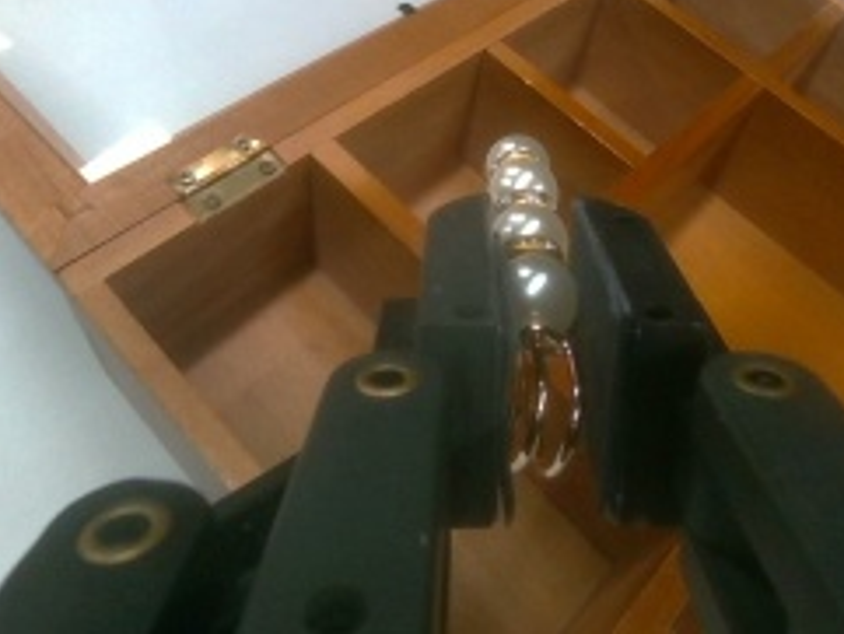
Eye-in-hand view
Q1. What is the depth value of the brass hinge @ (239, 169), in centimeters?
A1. roughly 18.2cm

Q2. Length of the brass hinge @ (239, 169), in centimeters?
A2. roughly 2.4cm

